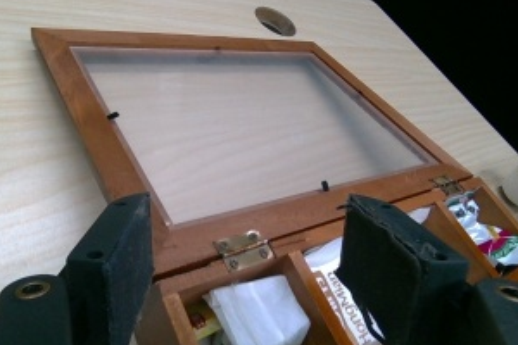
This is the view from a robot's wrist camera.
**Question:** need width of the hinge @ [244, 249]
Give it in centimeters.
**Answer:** Just about 1.5 centimeters.

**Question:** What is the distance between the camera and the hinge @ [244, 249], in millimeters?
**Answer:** 161 millimeters or so.

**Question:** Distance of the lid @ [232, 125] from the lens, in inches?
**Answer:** Close to 11.0 inches.

